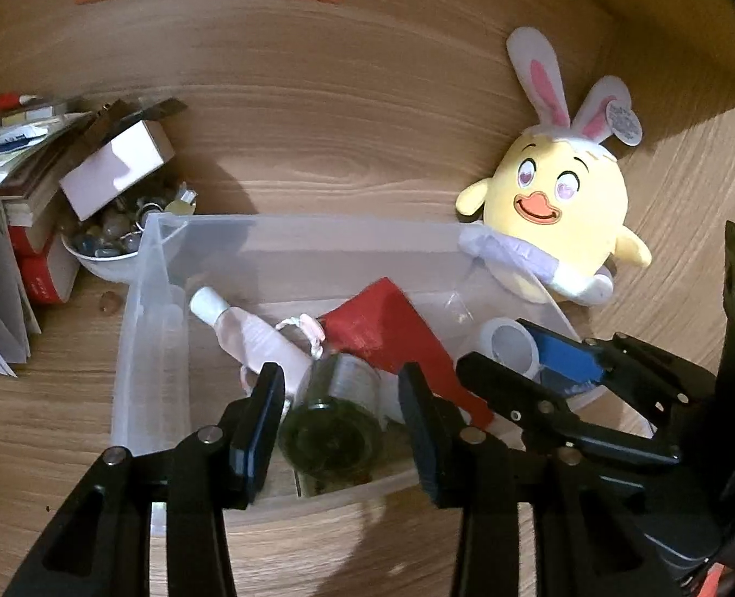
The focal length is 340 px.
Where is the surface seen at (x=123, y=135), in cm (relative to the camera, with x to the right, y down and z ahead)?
(-14.6, -9.8, 14.3)

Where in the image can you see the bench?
(44, 398)

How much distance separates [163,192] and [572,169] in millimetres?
338

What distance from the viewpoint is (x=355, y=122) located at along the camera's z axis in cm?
26.7

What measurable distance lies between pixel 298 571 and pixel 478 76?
407 mm

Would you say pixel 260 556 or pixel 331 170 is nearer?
pixel 260 556

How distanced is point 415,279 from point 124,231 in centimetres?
22.7

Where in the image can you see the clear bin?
(148,328)

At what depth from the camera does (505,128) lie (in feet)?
1.038

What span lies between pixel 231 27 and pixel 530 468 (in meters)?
0.295

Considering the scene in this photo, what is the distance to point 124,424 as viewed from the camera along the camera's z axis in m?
0.085

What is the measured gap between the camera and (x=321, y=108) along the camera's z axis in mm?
247

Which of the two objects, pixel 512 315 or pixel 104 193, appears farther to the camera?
pixel 512 315

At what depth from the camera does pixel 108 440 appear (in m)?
0.136

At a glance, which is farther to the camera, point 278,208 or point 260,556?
point 278,208

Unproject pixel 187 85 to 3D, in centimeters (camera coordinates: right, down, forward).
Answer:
(-13.4, -16.3, 18.8)

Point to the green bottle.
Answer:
(335, 415)

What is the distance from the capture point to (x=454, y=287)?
1.011ft

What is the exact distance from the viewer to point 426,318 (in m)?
0.278

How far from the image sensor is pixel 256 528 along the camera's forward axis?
5.35 inches
